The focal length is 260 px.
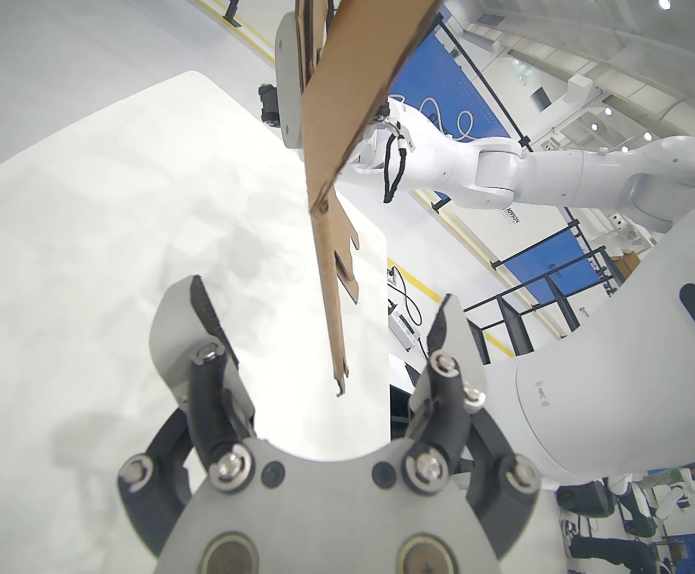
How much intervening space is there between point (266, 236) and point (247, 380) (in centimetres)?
23.9

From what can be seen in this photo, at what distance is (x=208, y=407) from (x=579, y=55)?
640.7cm

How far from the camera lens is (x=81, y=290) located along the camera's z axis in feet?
0.781

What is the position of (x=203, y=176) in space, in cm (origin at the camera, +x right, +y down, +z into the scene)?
(-20.4, -18.3, 40.5)

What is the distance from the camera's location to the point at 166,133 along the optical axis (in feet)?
1.285

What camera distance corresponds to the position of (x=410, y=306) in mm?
1835

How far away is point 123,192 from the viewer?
1.010 ft

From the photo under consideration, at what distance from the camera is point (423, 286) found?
2115 mm

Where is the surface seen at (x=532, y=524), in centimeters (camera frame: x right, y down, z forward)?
(137.7, 159.5, 161.5)

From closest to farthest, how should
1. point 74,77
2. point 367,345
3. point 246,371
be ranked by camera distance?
1. point 246,371
2. point 367,345
3. point 74,77

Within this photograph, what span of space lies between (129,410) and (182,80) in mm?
578

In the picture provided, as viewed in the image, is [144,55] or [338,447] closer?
[338,447]

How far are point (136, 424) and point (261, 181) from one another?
42.9 cm

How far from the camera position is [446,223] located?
3.357 meters

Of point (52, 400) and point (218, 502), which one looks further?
point (52, 400)

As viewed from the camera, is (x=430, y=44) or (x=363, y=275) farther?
(x=430, y=44)

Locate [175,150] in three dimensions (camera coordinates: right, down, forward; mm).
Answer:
(-242, -218, 389)

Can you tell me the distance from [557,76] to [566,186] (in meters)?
5.856

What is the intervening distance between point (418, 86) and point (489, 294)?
2.391 metres

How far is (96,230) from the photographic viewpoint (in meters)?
0.269

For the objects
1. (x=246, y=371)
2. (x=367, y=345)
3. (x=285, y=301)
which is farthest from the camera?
(x=367, y=345)

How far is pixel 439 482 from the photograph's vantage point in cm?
5.2

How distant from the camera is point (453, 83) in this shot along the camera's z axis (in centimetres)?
237.5
